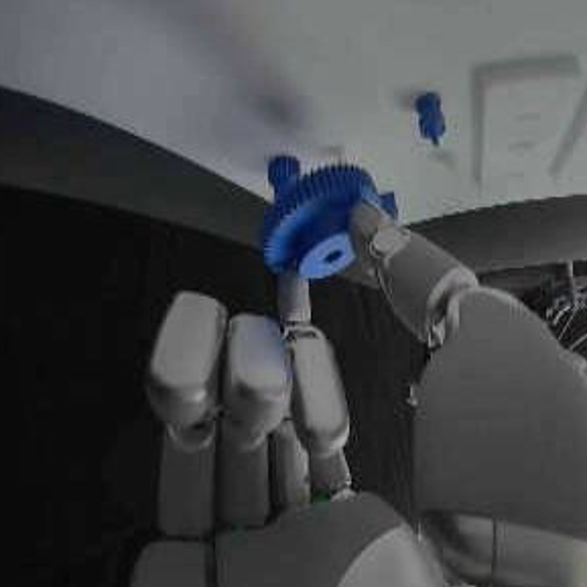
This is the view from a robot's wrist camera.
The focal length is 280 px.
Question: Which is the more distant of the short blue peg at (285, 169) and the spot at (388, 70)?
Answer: The short blue peg at (285, 169)

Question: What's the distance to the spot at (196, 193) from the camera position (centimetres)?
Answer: Roughly 21.9 centimetres

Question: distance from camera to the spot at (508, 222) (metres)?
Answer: Roughly 0.274 metres

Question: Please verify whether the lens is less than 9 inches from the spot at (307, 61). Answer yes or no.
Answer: Yes

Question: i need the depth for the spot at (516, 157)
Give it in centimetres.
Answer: Roughly 14.0 centimetres

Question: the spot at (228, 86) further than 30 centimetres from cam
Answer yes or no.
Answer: No

